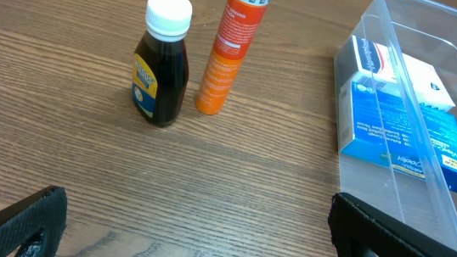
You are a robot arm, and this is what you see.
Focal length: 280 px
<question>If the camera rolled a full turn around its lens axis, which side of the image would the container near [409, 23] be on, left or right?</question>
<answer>right</answer>
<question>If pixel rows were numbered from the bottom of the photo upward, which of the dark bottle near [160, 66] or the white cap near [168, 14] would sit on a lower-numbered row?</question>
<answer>the dark bottle</answer>
